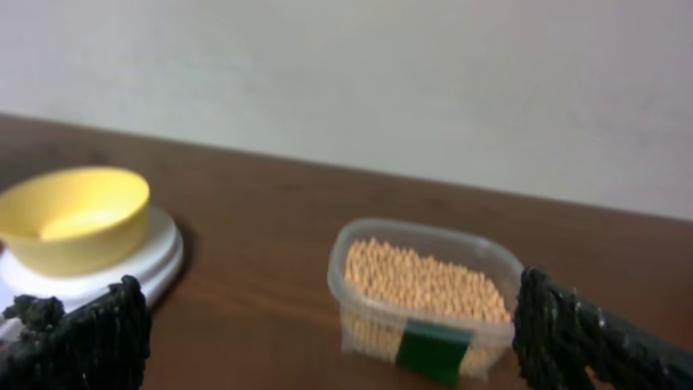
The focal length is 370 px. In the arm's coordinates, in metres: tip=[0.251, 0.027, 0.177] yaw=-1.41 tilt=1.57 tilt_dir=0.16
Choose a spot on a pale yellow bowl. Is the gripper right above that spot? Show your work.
Pale yellow bowl: at (68, 220)
Where the gripper would land: below the picture
Offset right in the picture ≈ -0.236 m
Offset up in the picture ≈ 0.231 m
Picture right, in the arm's axes = (cos(yaw), sin(yaw)) = (cos(-1.41), sin(-1.41)) = (0.160, -0.987)
Picture up, in the arm's axes = (-sin(yaw), cos(yaw)) = (0.987, 0.160)
Move = offset right · picture right + offset up · picture up = -0.236 · (0.160, -0.987) + 0.231 · (0.987, 0.160) = (0.190, 0.270) m
Goal = tip + move = (0.251, 0.027) + (0.190, 0.270) = (0.441, 0.297) m
Length of the move = √(0.190² + 0.270²) = 0.330 m
Lined up (within 0.02 m)? 0.330 ≥ 0.02, so no
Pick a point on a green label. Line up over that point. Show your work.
Green label: at (433, 346)
Where the gripper would land: below the picture
Offset right in the picture ≈ 0.089 m
Offset up in the picture ≈ 0.121 m
Picture right, in the arm's axes = (cos(yaw), sin(yaw)) = (cos(-1.41), sin(-1.41)) = (0.160, -0.987)
Picture up, in the arm's axes = (-sin(yaw), cos(yaw)) = (0.987, 0.160)
Move = offset right · picture right + offset up · picture up = 0.089 · (0.160, -0.987) + 0.121 · (0.987, 0.160) = (0.134, -0.068) m
Goal = tip + move = (0.251, 0.027) + (0.134, -0.068) = (0.385, -0.041) m
Length of the move = √(0.134² + (-0.068)²) = 0.150 m
Lined up already (within 0.02 m)? 0.150 ≥ 0.02, so no
